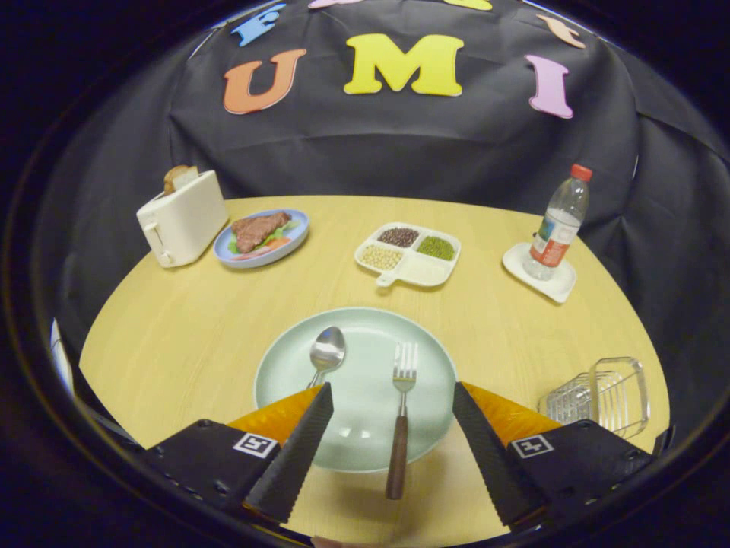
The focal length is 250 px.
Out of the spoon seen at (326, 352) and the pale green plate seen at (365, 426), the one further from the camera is the spoon.
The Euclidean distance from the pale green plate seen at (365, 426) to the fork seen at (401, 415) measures 3.8 centimeters.
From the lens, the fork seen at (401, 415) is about 19.5 centimeters away.
